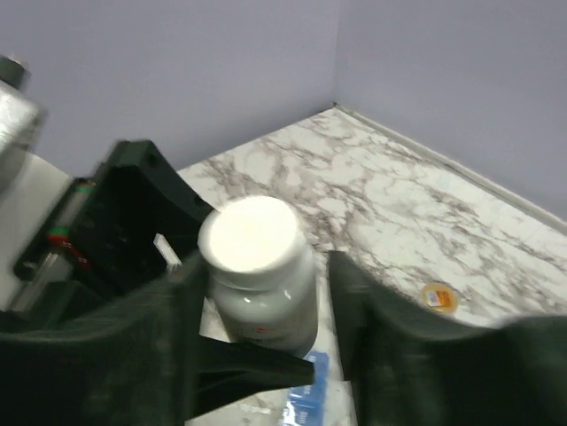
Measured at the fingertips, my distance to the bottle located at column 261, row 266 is 0.025 m.
